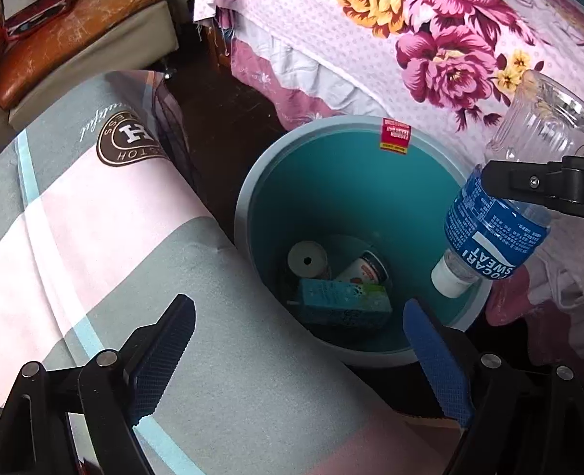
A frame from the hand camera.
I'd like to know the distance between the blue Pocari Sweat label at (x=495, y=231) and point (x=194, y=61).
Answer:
123.9 cm.
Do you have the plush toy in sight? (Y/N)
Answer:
N.
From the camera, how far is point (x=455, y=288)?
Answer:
17.9 cm.
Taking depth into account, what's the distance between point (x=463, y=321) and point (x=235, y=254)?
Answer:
18.1 cm.
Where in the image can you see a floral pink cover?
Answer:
(x=426, y=29)
